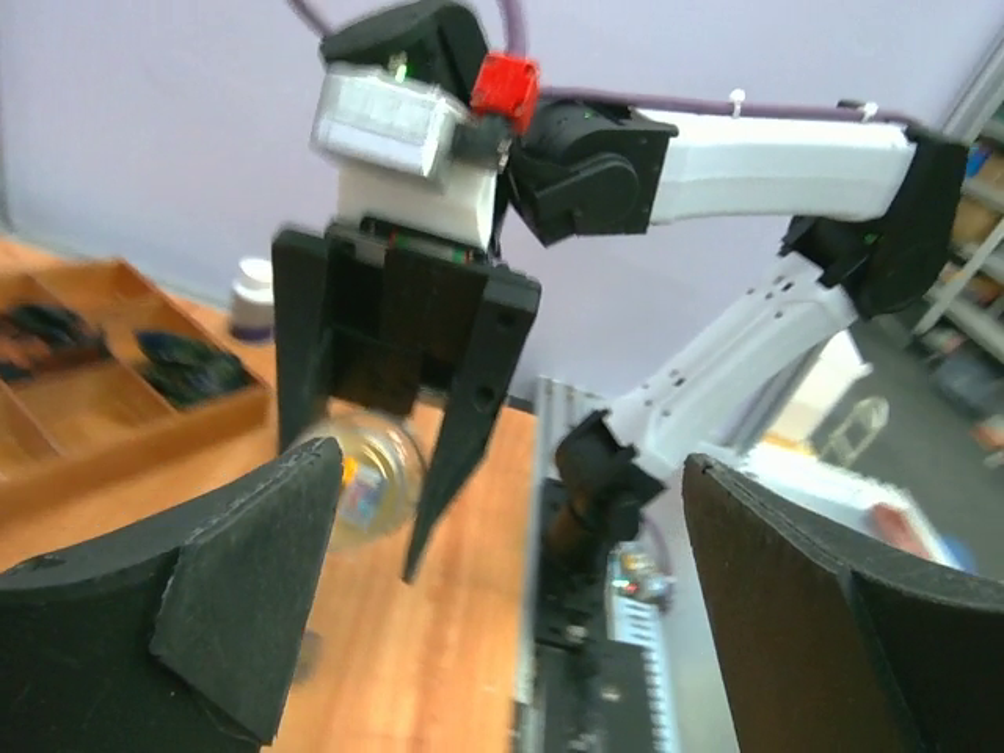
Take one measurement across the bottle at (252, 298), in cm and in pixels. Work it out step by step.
Real size ≈ 8.9 cm
Edge pixels: (250, 340), (255, 259)
Size in the image = √((255 − 250)² + (340 − 259)²) = 81 px
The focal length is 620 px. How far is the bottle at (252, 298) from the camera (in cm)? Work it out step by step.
Distance from the camera = focal length × real size / size in the image = 620 × 8.9 / 81 = 68.1 cm
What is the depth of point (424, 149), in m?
0.184
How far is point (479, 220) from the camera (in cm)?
23.0
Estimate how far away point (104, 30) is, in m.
0.659
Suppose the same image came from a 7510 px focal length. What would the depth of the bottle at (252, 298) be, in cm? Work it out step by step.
Distance from the camera = focal length × real size / size in the image = 7510 × 8.9 / 81 = 825.2 cm
